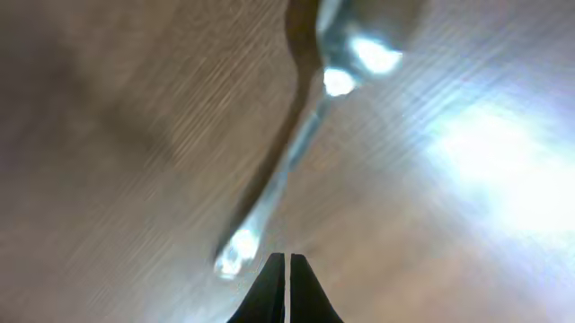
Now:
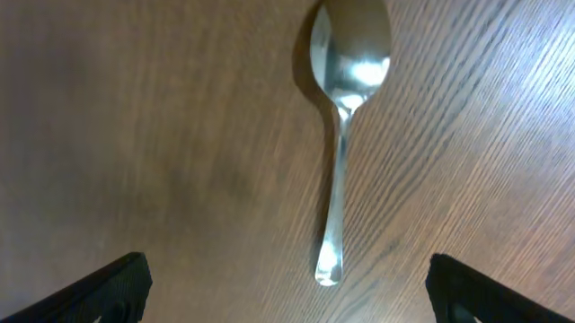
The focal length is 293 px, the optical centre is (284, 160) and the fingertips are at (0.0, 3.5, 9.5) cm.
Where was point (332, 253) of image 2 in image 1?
[248, 243]
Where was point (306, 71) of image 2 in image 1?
[307, 10]
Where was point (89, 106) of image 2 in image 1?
out of view
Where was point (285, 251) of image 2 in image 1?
[188, 227]
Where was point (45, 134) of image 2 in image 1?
out of view
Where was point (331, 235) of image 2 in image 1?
[253, 223]
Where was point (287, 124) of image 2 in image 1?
[253, 71]
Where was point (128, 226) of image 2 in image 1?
out of view
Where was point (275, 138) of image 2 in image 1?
[229, 84]
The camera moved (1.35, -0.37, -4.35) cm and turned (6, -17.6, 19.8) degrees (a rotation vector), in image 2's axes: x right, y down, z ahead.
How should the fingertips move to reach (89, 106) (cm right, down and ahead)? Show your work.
Same point in image 1: out of view, so can't triangulate
Depth ≈ 18.4 cm
Right of the camera ≈ -12.4 cm
Down from the camera ≈ -3.5 cm
Offset = (right, down, depth) - fingertips = (-12.4, -3.5, 18.4) - (0.0, 3.5, 9.5) = (-12.4, -7.0, 8.9) cm
Between the fingers? no
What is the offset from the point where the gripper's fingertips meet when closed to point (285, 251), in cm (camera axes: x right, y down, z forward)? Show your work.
Same point in image 1: (188, 227)
Lens distortion: small
Without the rotation = (188, 227) rotated by (-6, 17.6, -19.8) degrees = (311, 270)
Disparity in x = 311 - 285 = 26 px
Pixels from centre = 311 - 284 = 27 px
Depth = (focal length · move right - pixels from centre · move ahead) / disparity = (293 · 1.35 - 27 · (-4.35)) / 26 = (395.55 - (-117.45)) / 26 = 513 / 26 = 19.7 cm
Right of the camera = (x - centre x) · depth / focal length = (285 - 284) · 19.7 / 293 = 0.1 cm
Down from the camera = (y - centre y) · depth / focal length = (251 - 160) · 19.7 / 293 = 6.1 cm
Offset = (right, down, depth) - fingertips = (0.1, 6.1, 19.7) - (0.0, 3.5, 9.5) = (0.1, 2.6, 10.2) cm
Between the fingers? no
